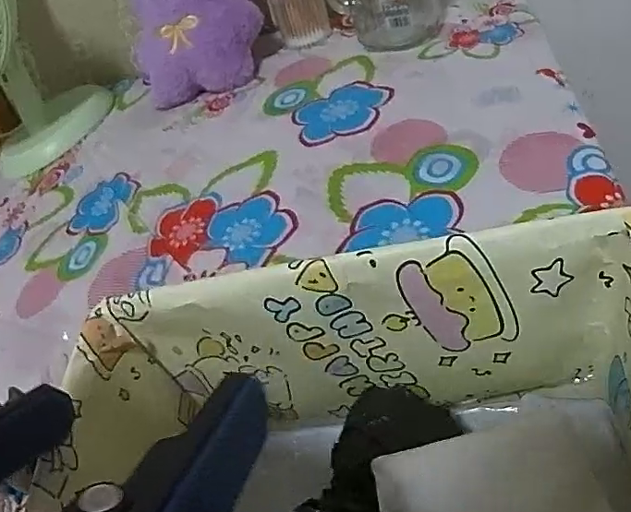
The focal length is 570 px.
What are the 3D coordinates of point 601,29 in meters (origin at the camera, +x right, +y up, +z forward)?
(0.333, 0.276, 0.583)

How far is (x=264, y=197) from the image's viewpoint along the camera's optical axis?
39.3cm

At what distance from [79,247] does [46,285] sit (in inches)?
1.65

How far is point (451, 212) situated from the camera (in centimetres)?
32.0

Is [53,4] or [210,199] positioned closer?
[210,199]

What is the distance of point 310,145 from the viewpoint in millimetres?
423

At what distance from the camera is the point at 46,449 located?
0.155 m

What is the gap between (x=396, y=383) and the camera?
202mm

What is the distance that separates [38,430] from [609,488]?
0.607 feet

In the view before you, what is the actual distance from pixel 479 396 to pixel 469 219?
133 mm

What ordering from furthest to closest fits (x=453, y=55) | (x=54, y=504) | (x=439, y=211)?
(x=453, y=55) → (x=439, y=211) → (x=54, y=504)

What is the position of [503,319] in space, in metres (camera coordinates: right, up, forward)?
(0.060, -0.021, 0.175)

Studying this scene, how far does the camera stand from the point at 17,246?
48.3cm

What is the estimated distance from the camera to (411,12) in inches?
18.44

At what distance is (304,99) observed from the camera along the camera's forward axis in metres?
0.482

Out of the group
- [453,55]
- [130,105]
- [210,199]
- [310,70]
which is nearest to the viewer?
[210,199]

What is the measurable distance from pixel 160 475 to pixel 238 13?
20.64 inches

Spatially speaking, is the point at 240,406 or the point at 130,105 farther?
the point at 130,105

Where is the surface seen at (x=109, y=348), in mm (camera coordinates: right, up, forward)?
(-75, -33, 194)

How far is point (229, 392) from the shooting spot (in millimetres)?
106

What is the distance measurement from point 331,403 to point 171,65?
43.4 centimetres

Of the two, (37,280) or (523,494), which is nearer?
(523,494)

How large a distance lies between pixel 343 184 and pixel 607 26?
44.7 centimetres
